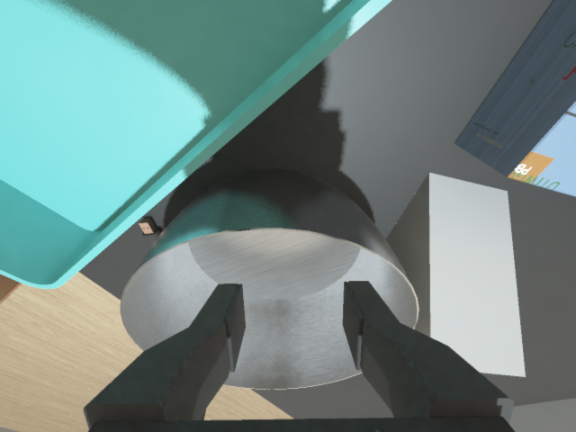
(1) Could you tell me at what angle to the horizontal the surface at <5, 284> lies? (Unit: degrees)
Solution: Approx. 90 degrees
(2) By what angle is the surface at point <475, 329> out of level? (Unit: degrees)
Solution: Approx. 51 degrees
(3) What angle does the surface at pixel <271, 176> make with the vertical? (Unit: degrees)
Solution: Approx. 12 degrees
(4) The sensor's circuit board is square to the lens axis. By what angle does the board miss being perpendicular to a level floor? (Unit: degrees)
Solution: Approx. 53 degrees
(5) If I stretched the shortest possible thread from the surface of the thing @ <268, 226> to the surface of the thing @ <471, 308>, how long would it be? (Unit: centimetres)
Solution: Approx. 0.7 cm
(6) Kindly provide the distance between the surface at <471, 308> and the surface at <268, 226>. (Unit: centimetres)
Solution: Approx. 16.8 cm
